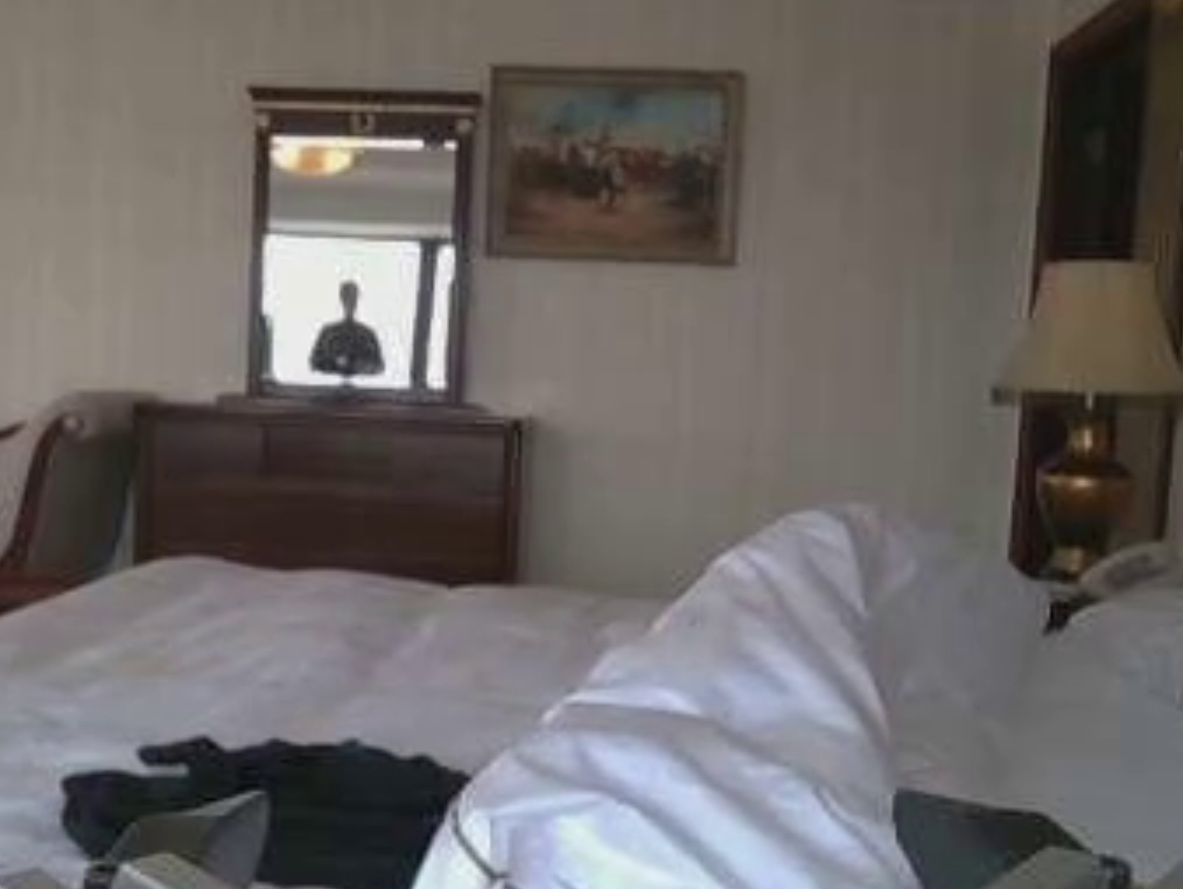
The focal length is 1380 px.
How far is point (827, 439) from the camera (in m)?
4.430
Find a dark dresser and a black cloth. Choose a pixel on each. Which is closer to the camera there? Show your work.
Dark dresser: pixel (383, 488), depth ≈ 404.9 cm
Black cloth: pixel (358, 810), depth ≈ 121.9 cm
Depths: 121.9 < 404.9
Closer to the camera: black cloth
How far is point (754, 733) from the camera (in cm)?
99.7
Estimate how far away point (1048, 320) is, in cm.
308.4
